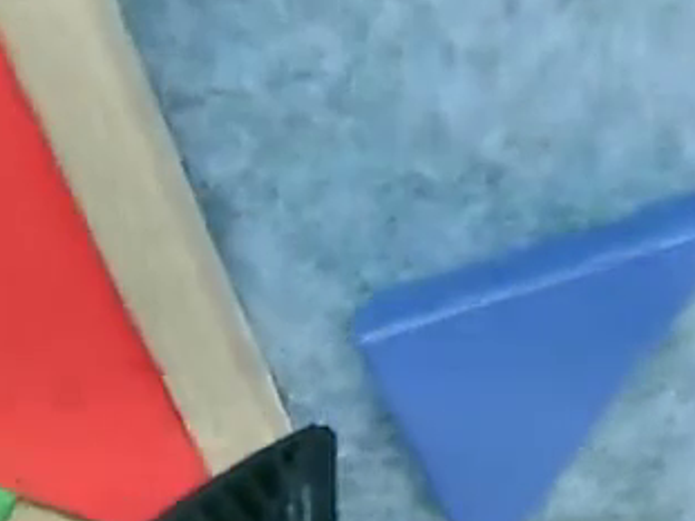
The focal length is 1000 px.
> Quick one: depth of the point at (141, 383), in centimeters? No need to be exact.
12 centimeters.
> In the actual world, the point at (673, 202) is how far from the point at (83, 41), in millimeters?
69 millimeters.
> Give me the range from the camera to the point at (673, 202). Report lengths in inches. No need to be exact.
5 inches.
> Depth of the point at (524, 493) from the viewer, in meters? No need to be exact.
0.14 meters.
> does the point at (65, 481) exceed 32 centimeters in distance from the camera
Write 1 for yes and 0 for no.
0
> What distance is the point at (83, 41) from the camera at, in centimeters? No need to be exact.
10 centimeters.
